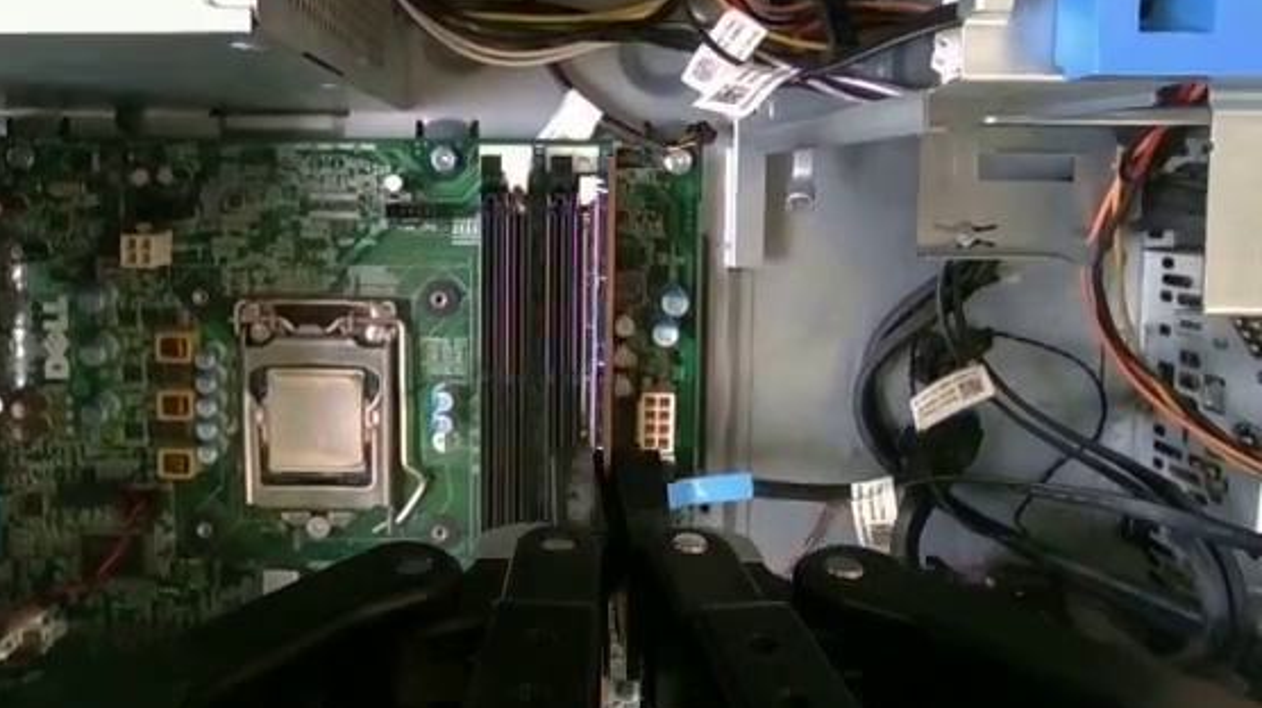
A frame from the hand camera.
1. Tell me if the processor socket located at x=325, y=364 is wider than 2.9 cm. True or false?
true
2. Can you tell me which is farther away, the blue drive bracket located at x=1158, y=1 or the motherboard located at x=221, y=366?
the motherboard
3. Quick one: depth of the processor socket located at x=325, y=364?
approximately 10.9 in
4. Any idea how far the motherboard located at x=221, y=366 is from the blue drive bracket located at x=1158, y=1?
approximately 10.0 in
